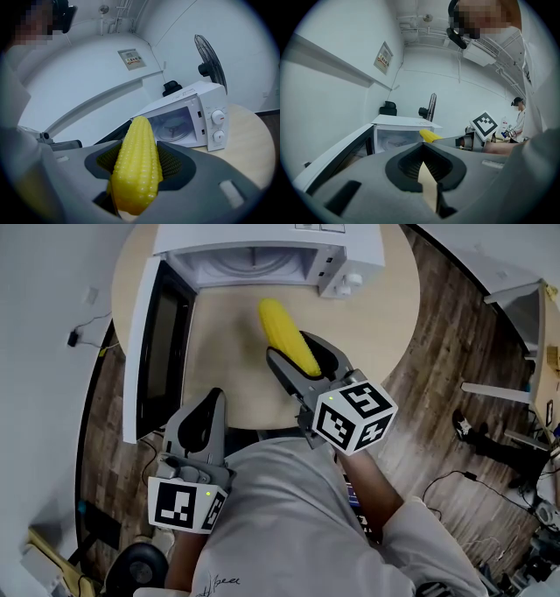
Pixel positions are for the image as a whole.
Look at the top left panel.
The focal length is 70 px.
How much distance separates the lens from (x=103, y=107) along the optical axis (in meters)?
1.042

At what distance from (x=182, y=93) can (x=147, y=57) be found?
1.559m

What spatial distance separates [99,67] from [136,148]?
1364 mm

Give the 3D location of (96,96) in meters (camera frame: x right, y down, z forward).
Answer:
(-0.694, -0.214, 0.930)

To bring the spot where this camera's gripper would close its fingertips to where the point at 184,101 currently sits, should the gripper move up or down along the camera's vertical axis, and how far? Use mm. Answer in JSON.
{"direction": "up", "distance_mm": 82}

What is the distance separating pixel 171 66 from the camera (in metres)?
1.237

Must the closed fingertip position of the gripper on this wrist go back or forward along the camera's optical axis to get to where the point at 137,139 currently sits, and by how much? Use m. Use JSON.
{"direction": "back", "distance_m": 0.021}

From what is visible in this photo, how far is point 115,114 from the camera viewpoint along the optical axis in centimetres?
110.8

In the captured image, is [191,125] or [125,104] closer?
[191,125]

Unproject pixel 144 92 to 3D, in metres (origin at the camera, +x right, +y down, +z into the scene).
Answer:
(0.077, -0.373, 1.348)

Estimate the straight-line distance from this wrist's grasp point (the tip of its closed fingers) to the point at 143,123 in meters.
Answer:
0.031

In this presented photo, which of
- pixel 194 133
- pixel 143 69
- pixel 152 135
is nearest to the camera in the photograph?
pixel 152 135

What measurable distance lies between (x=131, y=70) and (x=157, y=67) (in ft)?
2.157

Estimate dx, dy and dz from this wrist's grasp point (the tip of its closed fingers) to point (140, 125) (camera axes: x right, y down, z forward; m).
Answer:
(0.007, -0.027, 0.001)

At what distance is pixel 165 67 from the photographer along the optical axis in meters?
1.342

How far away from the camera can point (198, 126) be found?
0.198 metres

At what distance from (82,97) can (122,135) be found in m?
0.973

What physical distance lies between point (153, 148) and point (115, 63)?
1.407 metres

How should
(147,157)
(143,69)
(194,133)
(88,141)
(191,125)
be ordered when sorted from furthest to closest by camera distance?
(143,69)
(88,141)
(191,125)
(194,133)
(147,157)

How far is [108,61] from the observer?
0.990 m

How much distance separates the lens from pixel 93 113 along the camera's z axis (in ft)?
3.176

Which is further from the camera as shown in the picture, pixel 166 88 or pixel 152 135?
pixel 166 88

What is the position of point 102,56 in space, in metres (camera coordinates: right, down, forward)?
(-0.713, -1.024, 0.948)

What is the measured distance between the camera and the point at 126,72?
1.097 metres

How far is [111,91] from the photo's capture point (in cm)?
109.6

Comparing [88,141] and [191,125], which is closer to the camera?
[191,125]

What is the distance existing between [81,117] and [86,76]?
0.698 m
